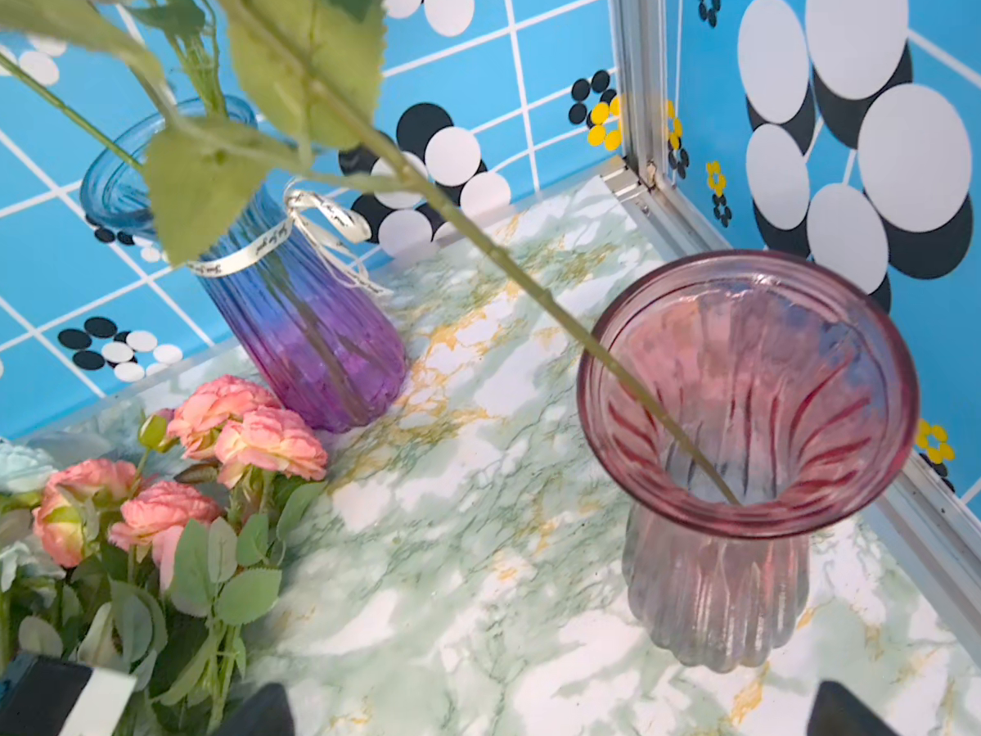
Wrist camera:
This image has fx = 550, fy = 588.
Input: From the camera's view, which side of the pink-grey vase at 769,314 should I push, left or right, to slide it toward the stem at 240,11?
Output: right
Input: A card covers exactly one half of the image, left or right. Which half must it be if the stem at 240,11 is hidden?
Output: left
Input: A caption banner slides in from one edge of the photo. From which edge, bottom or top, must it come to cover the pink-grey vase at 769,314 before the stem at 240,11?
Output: bottom
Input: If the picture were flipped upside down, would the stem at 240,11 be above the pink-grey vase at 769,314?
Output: no
